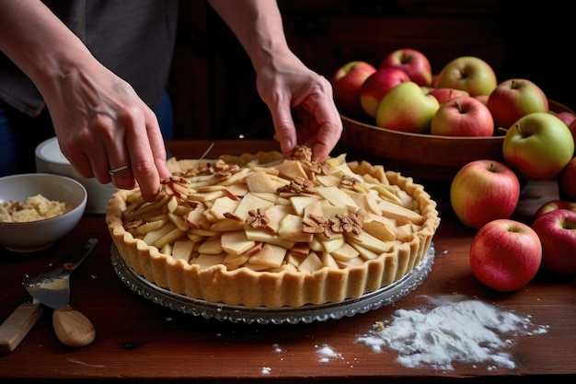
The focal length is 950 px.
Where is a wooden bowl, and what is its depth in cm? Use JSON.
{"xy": [420, 150], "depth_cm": 113.8}
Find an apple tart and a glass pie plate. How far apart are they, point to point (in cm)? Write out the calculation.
Apple tart: at (274, 230), depth ≈ 90.7 cm
Glass pie plate: at (280, 312), depth ≈ 87.9 cm
Gap in the image plane ≈ 7.5 cm
Depth gap = 90.7 − 87.9 = 2.8 cm
Straight-line distance = √(gap in the image plane² + depth gap²) = √(7.5² + 2.8²) = 8.0 cm
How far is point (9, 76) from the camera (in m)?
1.18
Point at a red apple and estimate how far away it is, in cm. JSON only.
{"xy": [505, 255], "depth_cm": 94.5}
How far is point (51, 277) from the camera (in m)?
0.94
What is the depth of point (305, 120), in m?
1.13
